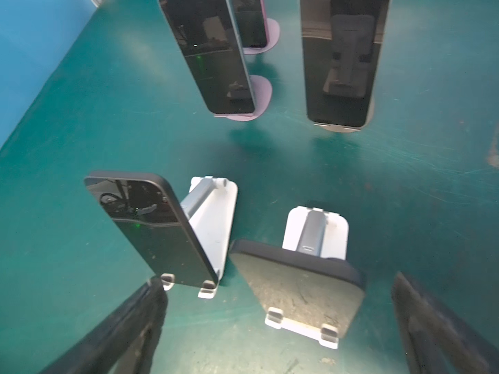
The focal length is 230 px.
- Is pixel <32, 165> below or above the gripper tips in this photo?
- Above
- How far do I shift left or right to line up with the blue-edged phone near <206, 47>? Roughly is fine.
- Left by 7 cm
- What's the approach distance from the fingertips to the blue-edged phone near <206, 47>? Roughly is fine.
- 21 cm
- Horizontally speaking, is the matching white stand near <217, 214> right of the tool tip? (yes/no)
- No
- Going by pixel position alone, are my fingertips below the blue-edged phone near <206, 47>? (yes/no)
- Yes
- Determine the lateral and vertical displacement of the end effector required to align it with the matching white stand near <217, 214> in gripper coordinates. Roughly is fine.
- Left by 7 cm; down by 10 cm
